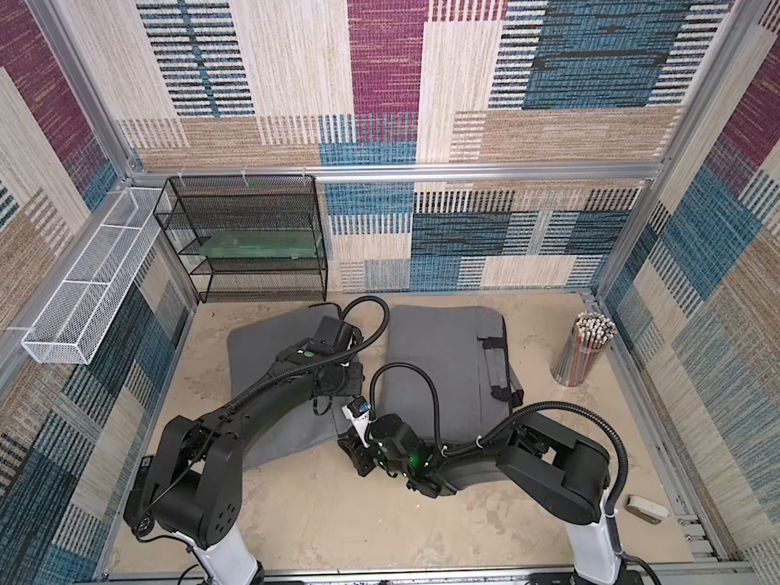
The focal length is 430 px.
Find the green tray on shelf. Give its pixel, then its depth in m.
(262, 245), 0.951 m
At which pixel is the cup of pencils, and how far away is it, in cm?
(591, 332), 90.0 cm
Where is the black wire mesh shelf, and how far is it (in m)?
(241, 238), 0.996 m
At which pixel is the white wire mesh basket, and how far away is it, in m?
(67, 327), 0.713 m
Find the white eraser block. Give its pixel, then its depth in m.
(650, 511), 0.815 m
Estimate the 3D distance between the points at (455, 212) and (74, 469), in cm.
98.2
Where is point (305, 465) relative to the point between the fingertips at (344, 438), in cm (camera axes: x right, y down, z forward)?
-8.2, 5.6, -0.8
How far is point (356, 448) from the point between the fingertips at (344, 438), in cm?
10.5
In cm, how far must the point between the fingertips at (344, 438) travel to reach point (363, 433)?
12.2
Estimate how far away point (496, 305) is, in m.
1.210
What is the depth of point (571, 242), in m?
1.149
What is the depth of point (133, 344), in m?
0.973
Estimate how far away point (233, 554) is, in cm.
58.3
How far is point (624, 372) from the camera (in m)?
1.085
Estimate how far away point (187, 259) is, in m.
1.159
